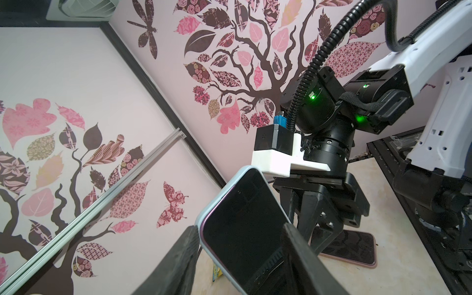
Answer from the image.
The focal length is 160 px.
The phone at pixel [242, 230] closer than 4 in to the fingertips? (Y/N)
Y
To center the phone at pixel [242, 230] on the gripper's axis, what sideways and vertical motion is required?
right: 0.2 in, then down: 1.4 in
